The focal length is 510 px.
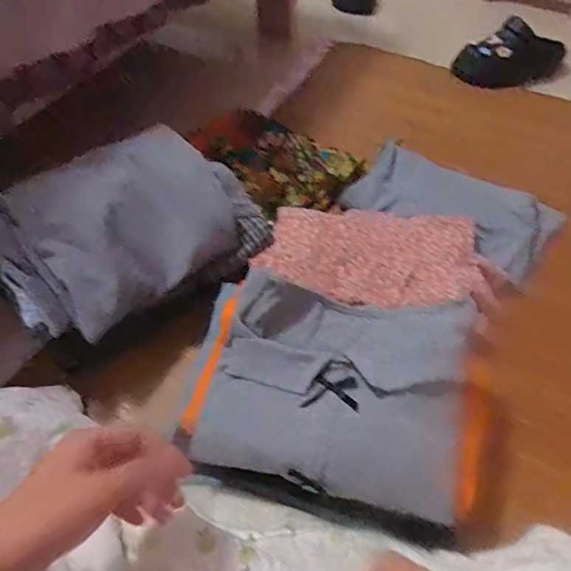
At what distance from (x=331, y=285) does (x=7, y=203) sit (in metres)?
0.378

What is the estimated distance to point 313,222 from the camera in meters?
0.701

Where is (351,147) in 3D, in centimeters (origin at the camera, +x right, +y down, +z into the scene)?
(11.5, -24.2, 89.1)

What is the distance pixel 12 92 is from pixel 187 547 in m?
0.565

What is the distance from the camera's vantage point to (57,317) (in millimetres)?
542

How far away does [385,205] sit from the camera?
30.58 inches

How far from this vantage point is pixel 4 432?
1.419ft

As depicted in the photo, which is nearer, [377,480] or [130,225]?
[377,480]

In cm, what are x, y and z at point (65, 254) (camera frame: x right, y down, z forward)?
(-23.7, -3.4, 54.9)

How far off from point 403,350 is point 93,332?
13.25 inches

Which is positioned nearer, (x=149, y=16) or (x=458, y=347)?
(x=458, y=347)

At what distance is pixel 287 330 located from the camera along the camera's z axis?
532mm

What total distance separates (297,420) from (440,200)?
1.524 ft

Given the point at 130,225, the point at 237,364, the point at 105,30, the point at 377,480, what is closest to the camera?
the point at 377,480

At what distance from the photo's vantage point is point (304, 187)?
0.826 metres

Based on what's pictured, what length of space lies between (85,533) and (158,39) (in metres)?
0.773

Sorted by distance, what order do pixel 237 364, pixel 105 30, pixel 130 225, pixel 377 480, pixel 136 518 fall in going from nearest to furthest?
pixel 136 518 < pixel 377 480 < pixel 237 364 < pixel 130 225 < pixel 105 30

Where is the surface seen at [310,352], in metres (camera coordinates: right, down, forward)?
(0.026, 0.068, 0.522)

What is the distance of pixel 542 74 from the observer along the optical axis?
1.032m

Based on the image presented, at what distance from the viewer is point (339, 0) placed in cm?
122.3

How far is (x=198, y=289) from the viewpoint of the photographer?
654 mm

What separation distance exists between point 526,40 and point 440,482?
0.928m

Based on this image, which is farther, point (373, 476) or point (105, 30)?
point (105, 30)
